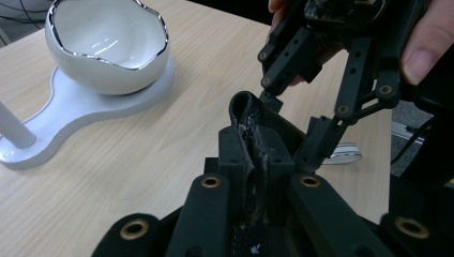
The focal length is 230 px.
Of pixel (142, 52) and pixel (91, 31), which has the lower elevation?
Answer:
pixel (142, 52)
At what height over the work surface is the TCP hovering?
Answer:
14.6 centimeters
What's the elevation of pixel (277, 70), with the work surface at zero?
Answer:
13.4 centimeters
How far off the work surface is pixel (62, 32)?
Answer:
8.4 centimeters
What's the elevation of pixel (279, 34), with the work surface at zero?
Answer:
14.8 centimeters
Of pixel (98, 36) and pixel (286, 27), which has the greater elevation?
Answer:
pixel (286, 27)
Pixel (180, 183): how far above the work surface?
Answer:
0.0 centimeters
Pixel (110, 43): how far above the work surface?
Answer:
4.4 centimeters
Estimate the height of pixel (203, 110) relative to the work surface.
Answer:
0.0 centimeters
